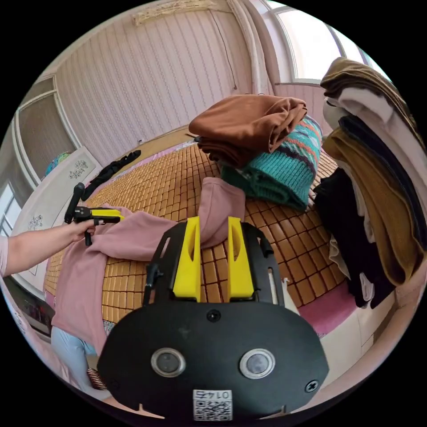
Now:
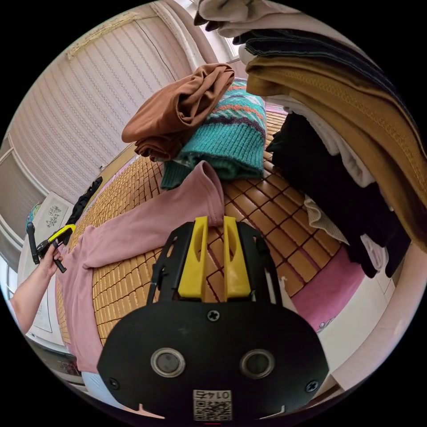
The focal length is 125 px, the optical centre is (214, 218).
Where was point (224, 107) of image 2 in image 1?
[291, 140]
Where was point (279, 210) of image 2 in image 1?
[310, 240]
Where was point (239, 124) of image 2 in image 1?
[300, 161]
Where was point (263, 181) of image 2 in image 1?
[304, 214]
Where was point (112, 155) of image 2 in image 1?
[154, 133]
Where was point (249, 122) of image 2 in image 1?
[307, 163]
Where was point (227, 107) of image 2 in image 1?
[293, 141]
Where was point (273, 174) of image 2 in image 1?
[312, 211]
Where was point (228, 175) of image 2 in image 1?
[280, 201]
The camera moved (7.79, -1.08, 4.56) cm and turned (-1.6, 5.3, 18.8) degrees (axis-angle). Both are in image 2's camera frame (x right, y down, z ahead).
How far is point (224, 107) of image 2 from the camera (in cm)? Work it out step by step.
Same point in image 1: (291, 140)
Lens distortion: too large to triangulate
Depth ≈ 21.2 cm
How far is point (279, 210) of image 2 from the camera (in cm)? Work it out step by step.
Same point in image 1: (310, 240)
Lens distortion: too large to triangulate
Depth ≈ 17.7 cm
